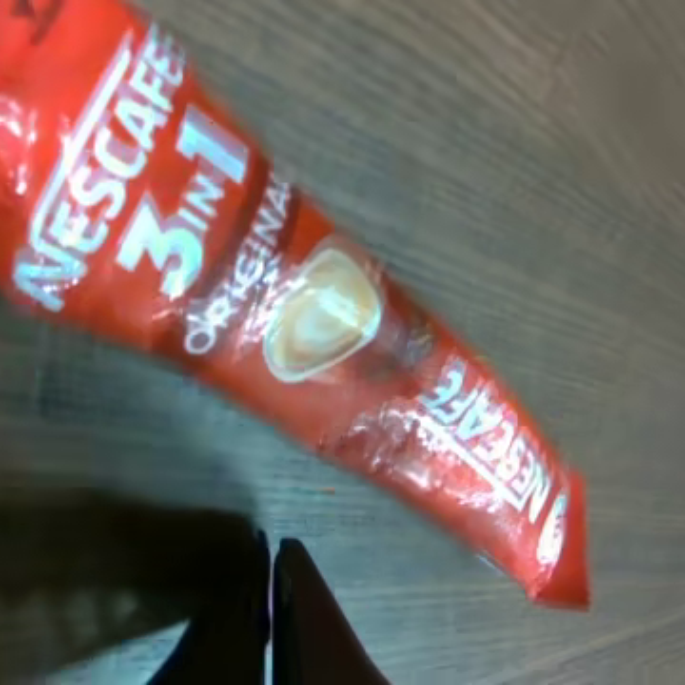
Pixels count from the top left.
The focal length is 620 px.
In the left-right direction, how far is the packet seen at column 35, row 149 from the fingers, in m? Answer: left by 0.022
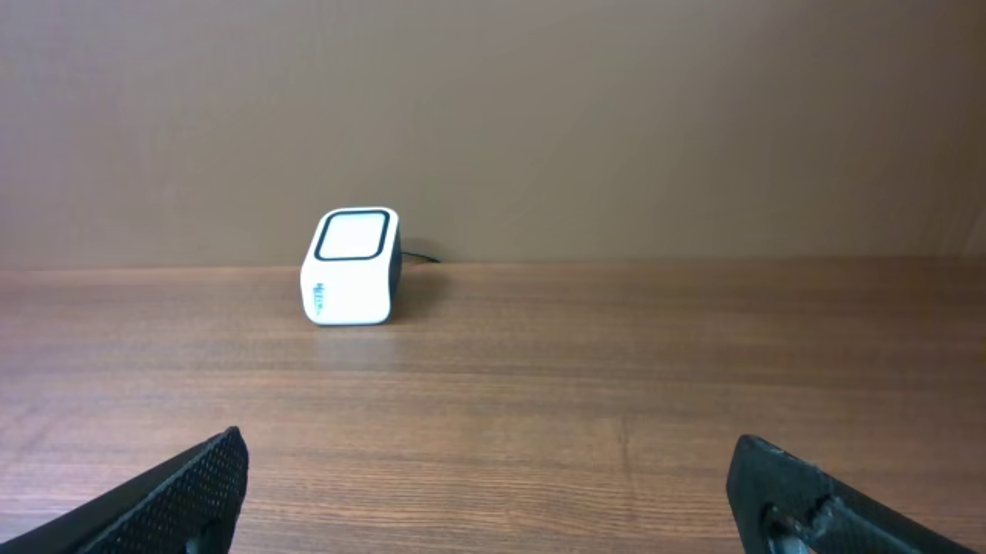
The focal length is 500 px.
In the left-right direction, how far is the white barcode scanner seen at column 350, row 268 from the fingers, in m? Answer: left by 0.139
